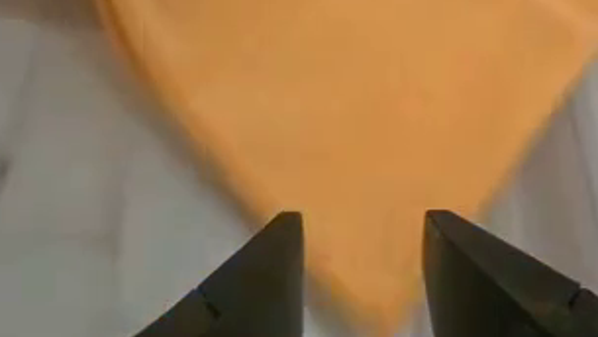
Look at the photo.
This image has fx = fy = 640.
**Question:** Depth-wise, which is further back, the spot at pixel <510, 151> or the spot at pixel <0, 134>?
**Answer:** the spot at pixel <510, 151>

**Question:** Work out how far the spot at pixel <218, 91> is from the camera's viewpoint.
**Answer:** about 20.1 cm

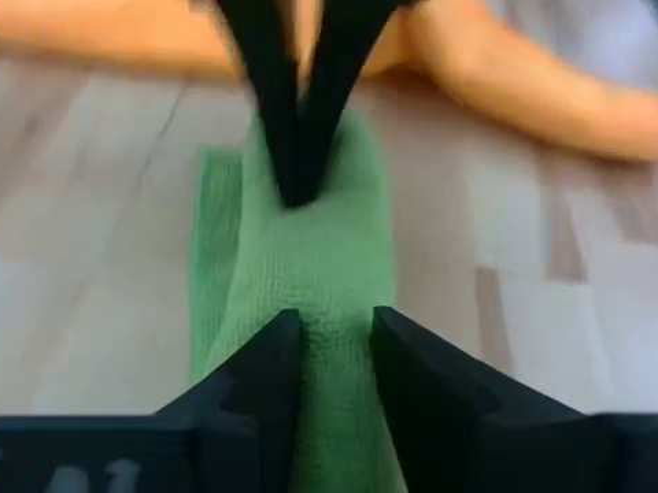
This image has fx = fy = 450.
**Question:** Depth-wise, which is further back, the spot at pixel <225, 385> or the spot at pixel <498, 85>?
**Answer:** the spot at pixel <498, 85>

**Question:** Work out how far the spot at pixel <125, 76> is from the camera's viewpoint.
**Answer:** about 20.3 cm

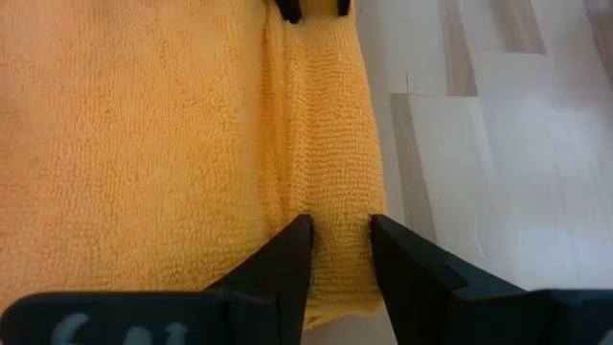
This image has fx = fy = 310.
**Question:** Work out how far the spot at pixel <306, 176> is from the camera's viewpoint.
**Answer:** about 10.9 cm

